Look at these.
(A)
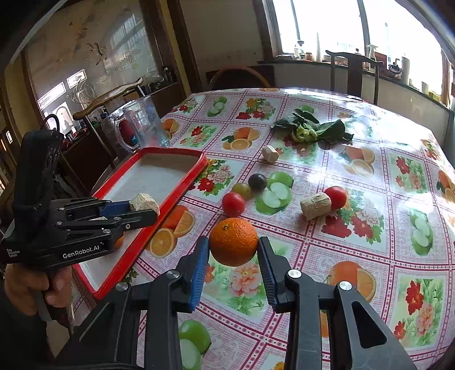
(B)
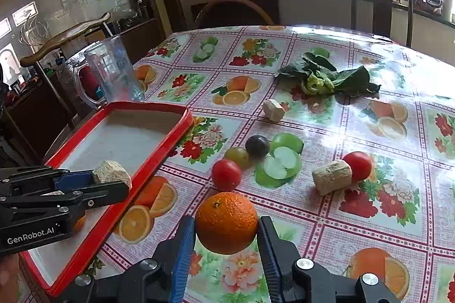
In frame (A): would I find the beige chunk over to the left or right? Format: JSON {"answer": "right"}
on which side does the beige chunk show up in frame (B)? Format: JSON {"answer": "right"}
